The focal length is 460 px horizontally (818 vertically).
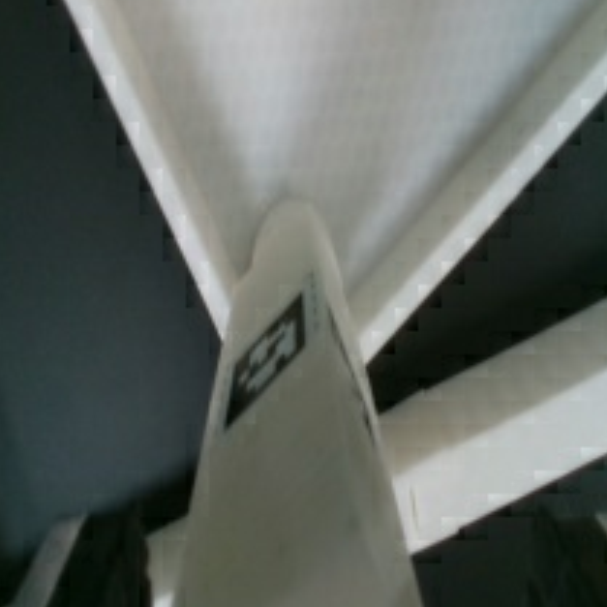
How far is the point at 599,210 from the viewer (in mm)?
192

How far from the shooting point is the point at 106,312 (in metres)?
0.187

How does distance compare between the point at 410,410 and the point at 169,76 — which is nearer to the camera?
the point at 169,76

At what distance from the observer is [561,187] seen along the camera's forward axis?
189 millimetres

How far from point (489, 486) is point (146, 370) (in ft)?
0.461

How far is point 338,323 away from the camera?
0.362 feet

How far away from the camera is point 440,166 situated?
181 millimetres

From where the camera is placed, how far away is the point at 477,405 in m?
0.185

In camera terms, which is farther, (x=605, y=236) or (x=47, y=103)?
(x=605, y=236)

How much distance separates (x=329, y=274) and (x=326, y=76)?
60 mm

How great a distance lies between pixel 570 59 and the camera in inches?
6.97

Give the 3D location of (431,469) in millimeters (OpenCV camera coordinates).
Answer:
(49, 36, 177)

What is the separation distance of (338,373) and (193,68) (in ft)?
0.367

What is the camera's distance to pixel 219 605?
6.5 centimetres

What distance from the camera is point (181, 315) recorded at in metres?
0.189

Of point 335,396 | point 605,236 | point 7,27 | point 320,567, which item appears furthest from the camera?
point 605,236

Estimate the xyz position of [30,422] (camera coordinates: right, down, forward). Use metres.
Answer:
(-0.114, 0.028, 0.193)

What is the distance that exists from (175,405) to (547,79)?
6.58 inches

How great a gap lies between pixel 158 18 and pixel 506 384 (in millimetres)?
156

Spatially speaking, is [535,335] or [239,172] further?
[535,335]

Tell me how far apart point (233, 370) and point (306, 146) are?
7.7 cm

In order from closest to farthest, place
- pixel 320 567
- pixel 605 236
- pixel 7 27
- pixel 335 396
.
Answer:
1. pixel 320 567
2. pixel 335 396
3. pixel 7 27
4. pixel 605 236

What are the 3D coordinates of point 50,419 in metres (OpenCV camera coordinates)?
(-0.106, 0.027, 0.194)
